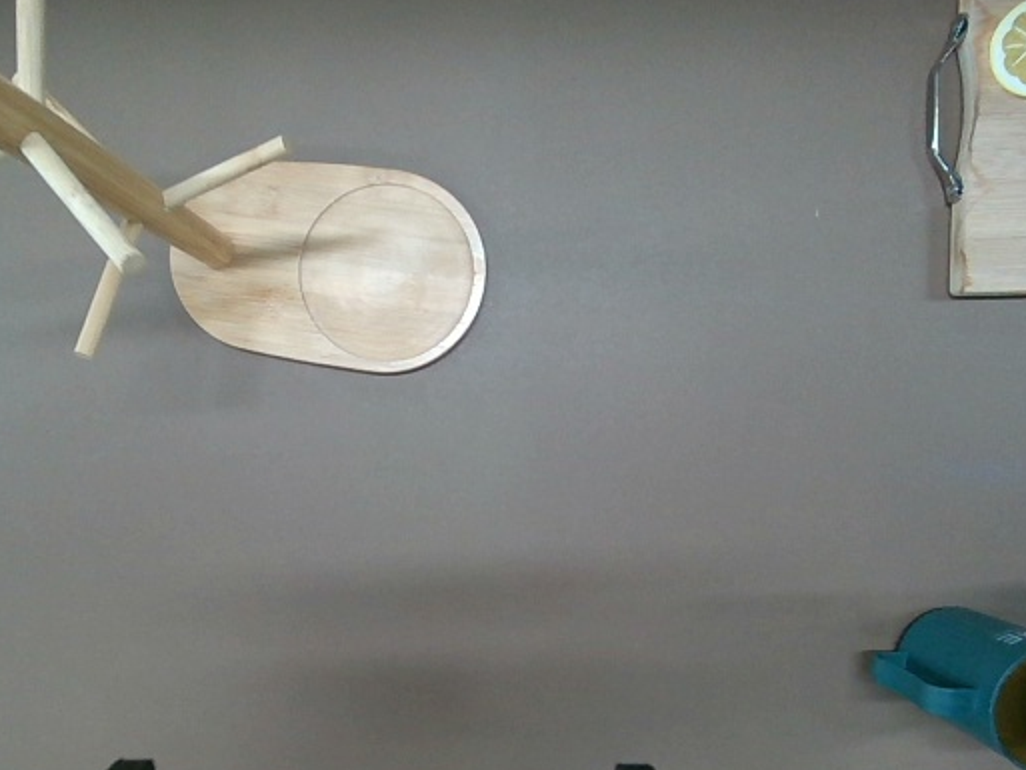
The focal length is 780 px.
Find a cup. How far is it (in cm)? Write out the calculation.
Pixel: (981, 679)
Edges: (961, 729), (1021, 627)
Apparent size = √((1021 - 961)² + (729 - 627)²) = 118 px
Actual size ≈ 7.1 cm
Depth = focal length · actual size / apparent size = 780 · 7.1 / 118 = 46.9 cm
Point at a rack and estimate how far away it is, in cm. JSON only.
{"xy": [331, 267], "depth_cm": 53.2}
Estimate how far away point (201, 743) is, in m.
0.575
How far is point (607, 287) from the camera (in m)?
0.527
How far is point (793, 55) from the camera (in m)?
0.505
